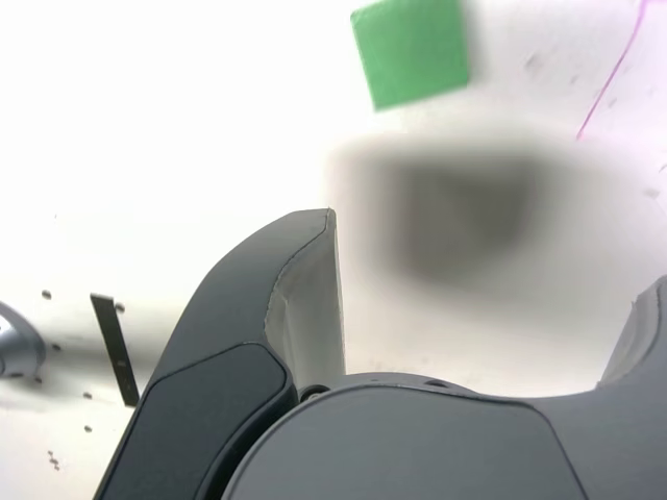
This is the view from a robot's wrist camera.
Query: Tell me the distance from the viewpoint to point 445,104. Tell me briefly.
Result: 20.7 centimeters or so.
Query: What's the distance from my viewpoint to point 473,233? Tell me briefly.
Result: 24.5 centimeters from the camera.
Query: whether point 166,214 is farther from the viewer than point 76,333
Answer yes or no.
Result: No
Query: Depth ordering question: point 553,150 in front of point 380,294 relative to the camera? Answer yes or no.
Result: Yes
